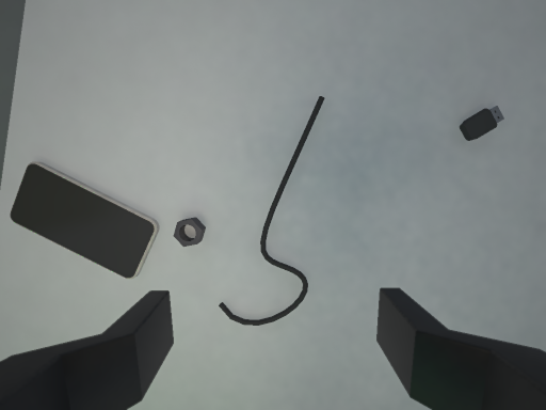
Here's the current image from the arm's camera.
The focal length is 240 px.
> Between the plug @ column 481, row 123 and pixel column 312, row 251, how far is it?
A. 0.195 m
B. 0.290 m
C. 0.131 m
A
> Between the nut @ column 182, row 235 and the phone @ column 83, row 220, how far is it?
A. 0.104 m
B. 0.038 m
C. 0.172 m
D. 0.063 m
A
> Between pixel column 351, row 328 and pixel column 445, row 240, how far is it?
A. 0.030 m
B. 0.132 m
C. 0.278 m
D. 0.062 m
B
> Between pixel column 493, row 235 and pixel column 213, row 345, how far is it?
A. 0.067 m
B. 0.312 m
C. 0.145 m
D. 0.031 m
B
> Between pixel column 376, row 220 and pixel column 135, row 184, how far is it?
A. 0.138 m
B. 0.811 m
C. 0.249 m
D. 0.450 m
C
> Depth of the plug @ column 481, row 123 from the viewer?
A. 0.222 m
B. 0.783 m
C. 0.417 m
A
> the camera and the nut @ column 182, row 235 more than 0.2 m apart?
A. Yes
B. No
A
